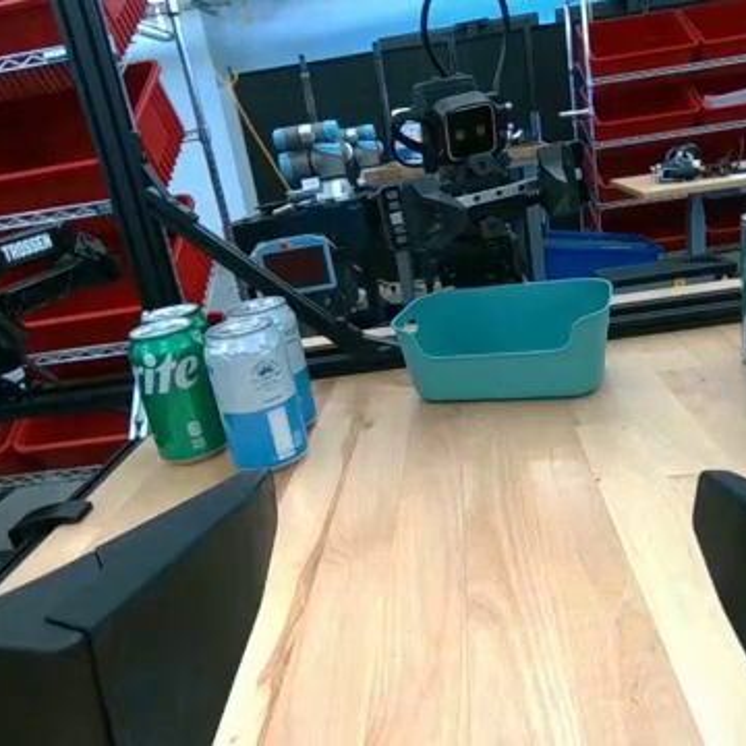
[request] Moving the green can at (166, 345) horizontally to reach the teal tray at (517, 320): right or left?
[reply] right
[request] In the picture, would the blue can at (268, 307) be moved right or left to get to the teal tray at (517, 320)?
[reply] right
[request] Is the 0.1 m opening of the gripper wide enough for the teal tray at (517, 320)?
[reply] No.
